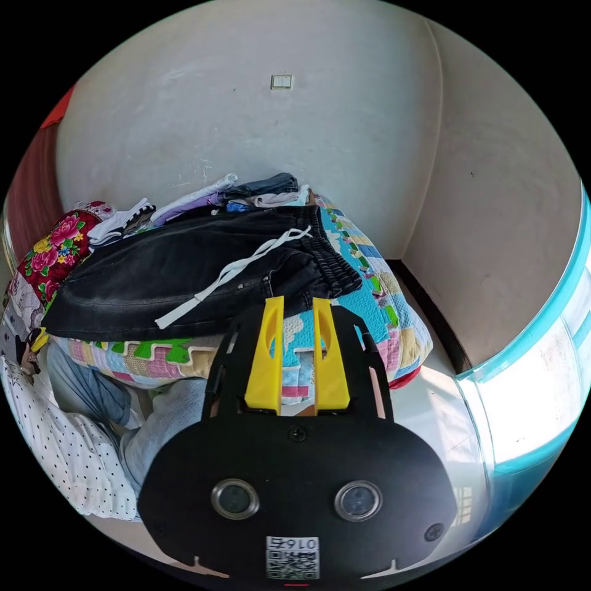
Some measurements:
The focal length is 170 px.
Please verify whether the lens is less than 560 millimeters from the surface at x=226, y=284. Yes
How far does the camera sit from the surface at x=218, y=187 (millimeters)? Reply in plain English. The camera sees the surface at x=218, y=187 at a depth of 609 millimeters.
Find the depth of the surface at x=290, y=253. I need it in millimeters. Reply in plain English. In this image, the depth of the surface at x=290, y=253 is roughly 323 millimeters.
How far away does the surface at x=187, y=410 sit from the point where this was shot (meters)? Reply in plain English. Relative to the camera, the surface at x=187, y=410 sits at a depth of 0.232 meters.
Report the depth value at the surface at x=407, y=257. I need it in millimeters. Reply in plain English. Seen from the camera, the surface at x=407, y=257 lies at a depth of 1317 millimeters.
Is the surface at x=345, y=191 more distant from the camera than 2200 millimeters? No
